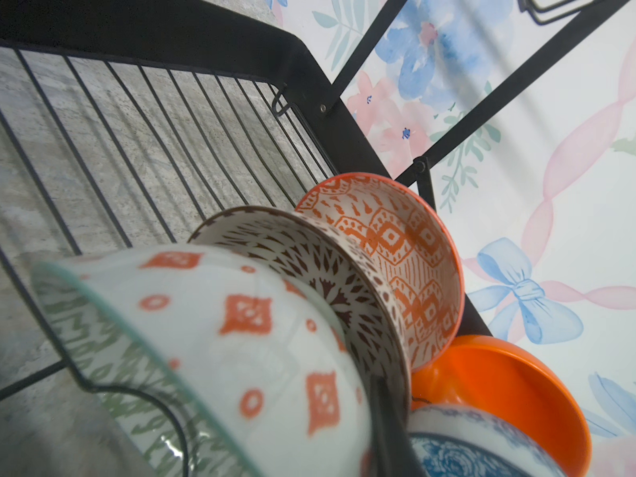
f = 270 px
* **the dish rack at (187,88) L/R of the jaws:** left
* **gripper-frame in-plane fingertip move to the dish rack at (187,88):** 14.0 centimetres left / 9.2 centimetres up
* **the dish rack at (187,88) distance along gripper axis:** 19.6 centimetres
